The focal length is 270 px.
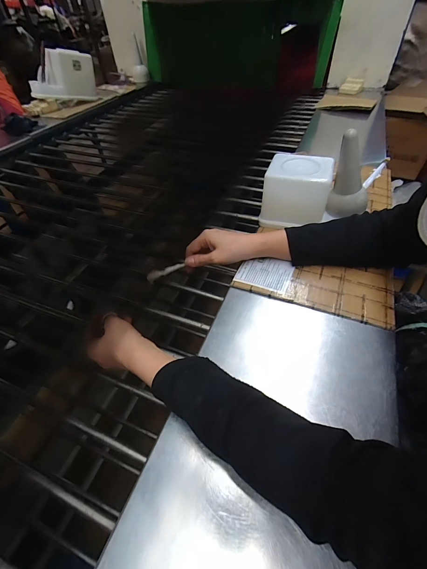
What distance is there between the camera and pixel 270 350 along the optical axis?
35.2 centimetres

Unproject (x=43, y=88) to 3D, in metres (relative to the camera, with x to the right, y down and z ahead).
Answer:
(-0.714, -0.821, 1.120)

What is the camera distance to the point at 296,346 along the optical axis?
350 mm

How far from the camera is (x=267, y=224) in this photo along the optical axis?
0.516 meters

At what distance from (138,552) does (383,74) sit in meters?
1.738

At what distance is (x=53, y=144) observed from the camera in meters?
1.022

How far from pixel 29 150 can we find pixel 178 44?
2.936ft

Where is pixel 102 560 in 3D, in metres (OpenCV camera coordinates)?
(-0.094, 0.235, 0.227)

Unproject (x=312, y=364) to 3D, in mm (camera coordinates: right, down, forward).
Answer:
(123, 100, 333)

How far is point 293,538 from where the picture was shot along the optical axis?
23.2cm

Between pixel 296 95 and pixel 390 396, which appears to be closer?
pixel 390 396

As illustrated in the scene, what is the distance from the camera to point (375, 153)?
1364 millimetres

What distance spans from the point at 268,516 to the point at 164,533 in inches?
3.73

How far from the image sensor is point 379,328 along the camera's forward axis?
0.362 m

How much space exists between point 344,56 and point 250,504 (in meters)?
1.619

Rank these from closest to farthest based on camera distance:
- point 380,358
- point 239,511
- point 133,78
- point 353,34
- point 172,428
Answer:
1. point 239,511
2. point 172,428
3. point 380,358
4. point 353,34
5. point 133,78

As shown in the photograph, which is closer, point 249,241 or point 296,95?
point 249,241

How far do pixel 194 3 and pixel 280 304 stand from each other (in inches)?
64.28

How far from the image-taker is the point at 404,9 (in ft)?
3.573

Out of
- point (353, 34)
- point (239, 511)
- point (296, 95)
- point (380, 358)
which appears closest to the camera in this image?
point (239, 511)

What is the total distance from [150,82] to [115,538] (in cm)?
192.3

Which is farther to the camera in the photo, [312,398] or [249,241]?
[249,241]

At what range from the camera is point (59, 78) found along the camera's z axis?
3.767 ft
